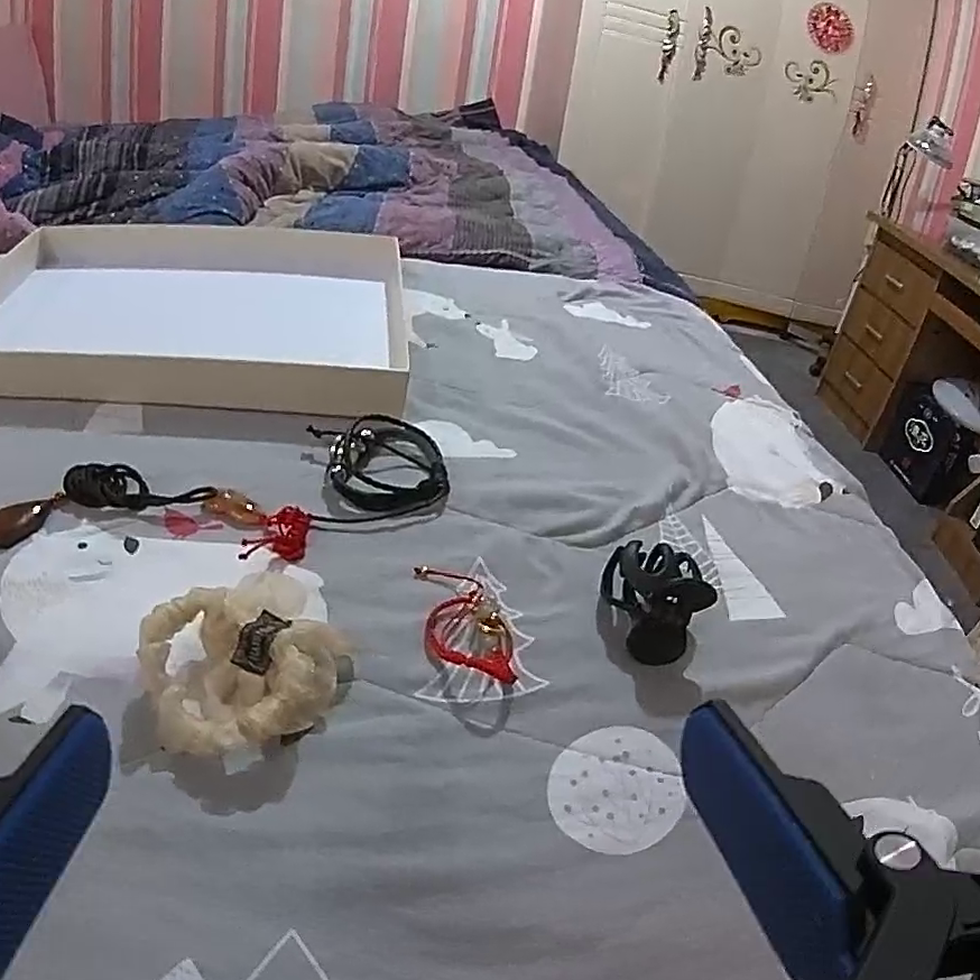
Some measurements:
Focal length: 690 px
Would the NumPy slice img[:, :img.shape[1] // 2] include the cream scrunchie?
yes
Ranking the objects by how close they appear to the image's bottom edge, closest first, does the red tassel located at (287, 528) rank above the cream scrunchie?
no
